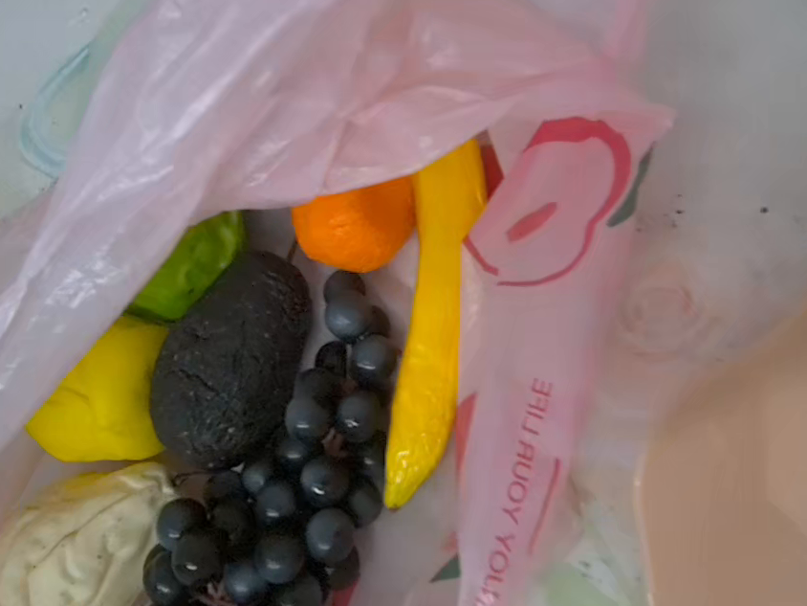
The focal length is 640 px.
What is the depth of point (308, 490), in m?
0.244
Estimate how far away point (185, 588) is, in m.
0.234
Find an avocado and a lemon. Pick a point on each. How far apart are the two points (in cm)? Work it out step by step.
Avocado: at (230, 352), depth ~ 25.8 cm
Lemon: at (91, 424), depth ~ 26.9 cm
Gap in the image plane ~ 6.8 cm
Depth gap = 26.9 - 25.8 = 1.1 cm
Distance = sqrt(gap in the image plane**2 + depth gap**2) = sqrt(6.8**2 + 1.1**2) = 6.9 cm
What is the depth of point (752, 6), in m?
0.251
